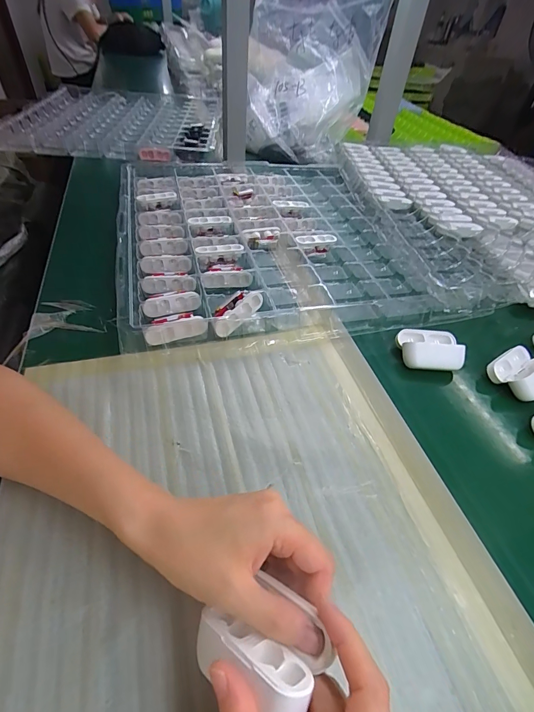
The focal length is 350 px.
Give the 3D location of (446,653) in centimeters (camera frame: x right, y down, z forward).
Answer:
(10.7, 17.7, 21.0)

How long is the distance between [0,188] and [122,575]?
4.717 ft

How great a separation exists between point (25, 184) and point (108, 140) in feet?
2.625

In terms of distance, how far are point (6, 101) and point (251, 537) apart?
2.772m

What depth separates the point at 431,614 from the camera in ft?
0.730

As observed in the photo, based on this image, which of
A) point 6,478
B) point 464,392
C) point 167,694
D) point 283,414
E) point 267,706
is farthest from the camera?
point 464,392

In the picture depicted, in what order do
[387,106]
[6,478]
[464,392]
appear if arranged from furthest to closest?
[387,106]
[464,392]
[6,478]

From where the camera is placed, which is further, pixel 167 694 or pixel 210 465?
pixel 210 465

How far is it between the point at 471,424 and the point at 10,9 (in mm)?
2165

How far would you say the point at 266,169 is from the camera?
711mm

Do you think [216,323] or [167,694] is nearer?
[167,694]

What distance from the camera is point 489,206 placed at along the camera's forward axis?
59.6cm

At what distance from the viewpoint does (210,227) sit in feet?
1.714

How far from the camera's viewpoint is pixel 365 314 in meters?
0.425

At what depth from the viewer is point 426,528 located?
0.259m

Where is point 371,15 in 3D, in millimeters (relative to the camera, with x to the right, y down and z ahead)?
(200, -653, 677)

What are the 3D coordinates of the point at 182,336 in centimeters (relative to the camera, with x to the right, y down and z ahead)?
(-9.0, -2.0, 37.5)

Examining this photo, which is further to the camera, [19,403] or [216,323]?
[216,323]

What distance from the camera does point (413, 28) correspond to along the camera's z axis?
0.685 meters

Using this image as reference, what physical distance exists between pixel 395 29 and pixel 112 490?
93.1 centimetres

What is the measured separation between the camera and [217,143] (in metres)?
0.792

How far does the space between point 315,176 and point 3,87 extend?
2147 millimetres

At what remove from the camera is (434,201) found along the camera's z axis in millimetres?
596
